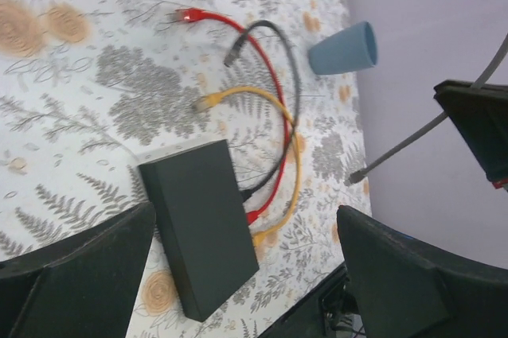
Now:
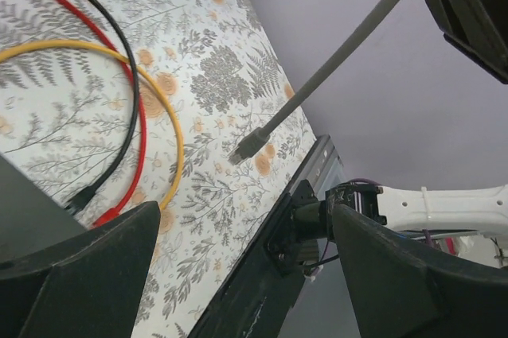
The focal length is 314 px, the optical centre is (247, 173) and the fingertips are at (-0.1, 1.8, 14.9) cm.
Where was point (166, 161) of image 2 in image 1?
[285, 196]
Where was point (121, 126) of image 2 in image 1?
[271, 159]
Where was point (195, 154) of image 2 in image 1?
[301, 201]
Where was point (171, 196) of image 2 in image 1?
[283, 223]
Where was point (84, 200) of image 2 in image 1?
[246, 196]
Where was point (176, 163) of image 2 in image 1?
[290, 201]
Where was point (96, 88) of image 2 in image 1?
[268, 128]
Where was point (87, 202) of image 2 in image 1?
[247, 199]
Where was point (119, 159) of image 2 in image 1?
[265, 181]
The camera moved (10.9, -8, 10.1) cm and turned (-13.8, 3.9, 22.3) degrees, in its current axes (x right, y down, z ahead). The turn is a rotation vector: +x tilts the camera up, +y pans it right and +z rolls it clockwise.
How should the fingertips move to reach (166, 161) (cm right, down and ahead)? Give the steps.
In image 1: (285, 196)
Lens distortion: small
Without the rotation = (285, 196) rotated by (13.8, -3.9, -22.3) degrees = (256, 110)
Disparity in x = 256 - 166 = 90 px
Pixels from centre = 256 - 247 = 9 px
Depth = (focal length × move right - pixels from centre × move ahead) / disparity = (314 × 10.9 - 9 × 10.1) / 90 = (3422.6 - 90.9) / 90 = 3331.7 / 90 = 37.0 cm
Right of the camera ≈ -9.7 cm
Down from the camera ≈ -1.3 cm
Offset = (right, down, depth) - fingertips = (-9.7, -1.3, 37.0) - (-0.1, 1.8, 14.9) = (-9.6, -3.1, 22.1) cm
Between the fingers? no
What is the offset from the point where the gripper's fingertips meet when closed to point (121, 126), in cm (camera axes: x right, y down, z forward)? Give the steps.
In image 1: (271, 159)
Lens distortion: small
Without the rotation = (271, 159) rotated by (13.8, -3.9, -22.3) degrees = (228, 79)
Disparity in x = 228 - 121 = 107 px
Pixels from centre = 228 - 247 = -19 px
Depth = (focal length × move right - pixels from centre × move ahead) / disparity = (314 × 10.9 - (-19) × 10.1) / 107 = (3422.6 - (-191.9)) / 107 = 3614.5 / 107 = 33.8 cm
Right of the camera ≈ -13.7 cm
Down from the camera ≈ -5.1 cm
Offset = (right, down, depth) - fingertips = (-13.7, -5.1, 33.8) - (-0.1, 1.8, 14.9) = (-13.6, -6.9, 18.9) cm
Between the fingers? no
